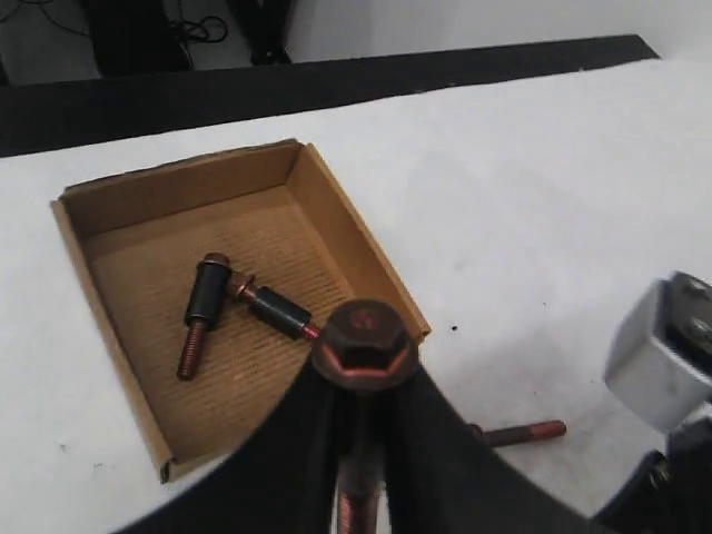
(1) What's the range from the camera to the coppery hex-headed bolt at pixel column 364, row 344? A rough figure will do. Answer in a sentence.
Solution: The range from the camera to the coppery hex-headed bolt at pixel column 364, row 344 is 4 in.
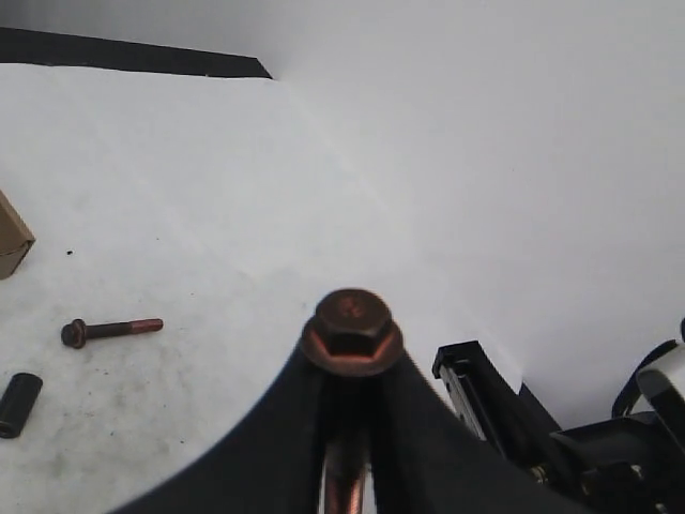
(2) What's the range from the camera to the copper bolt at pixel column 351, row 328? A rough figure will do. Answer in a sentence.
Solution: The range from the camera to the copper bolt at pixel column 351, row 328 is 4 in.
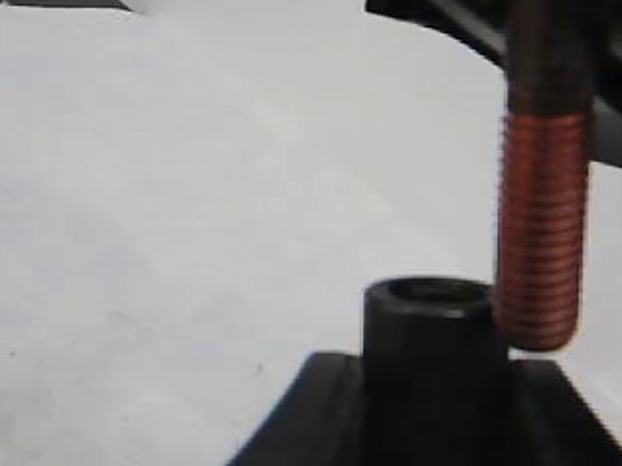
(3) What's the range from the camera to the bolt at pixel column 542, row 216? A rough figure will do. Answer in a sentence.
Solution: The range from the camera to the bolt at pixel column 542, row 216 is 4 in.
